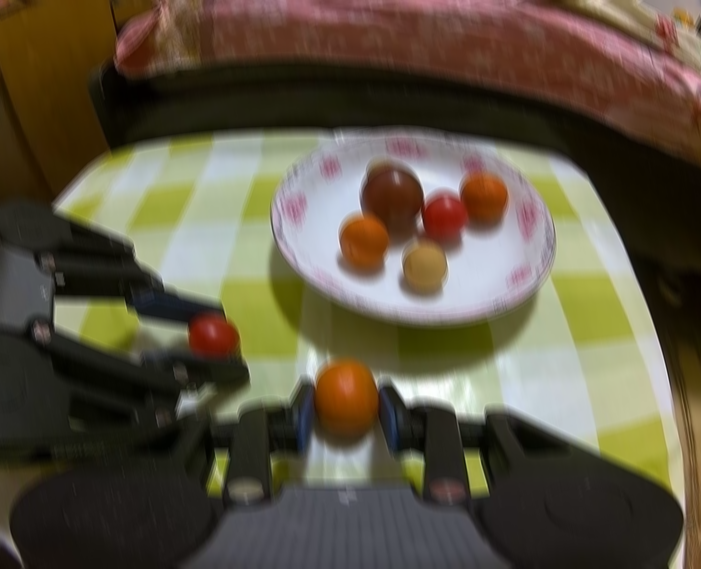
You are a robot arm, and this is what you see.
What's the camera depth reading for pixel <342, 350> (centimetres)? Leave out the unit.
18.3
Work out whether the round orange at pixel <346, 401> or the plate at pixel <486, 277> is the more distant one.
plate
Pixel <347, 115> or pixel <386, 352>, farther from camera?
pixel <347, 115>
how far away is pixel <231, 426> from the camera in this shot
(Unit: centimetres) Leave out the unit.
8.9
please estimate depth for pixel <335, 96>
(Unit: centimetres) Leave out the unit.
29.8
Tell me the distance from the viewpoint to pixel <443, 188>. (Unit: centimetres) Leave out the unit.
25.5
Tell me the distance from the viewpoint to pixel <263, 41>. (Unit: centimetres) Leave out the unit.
27.0
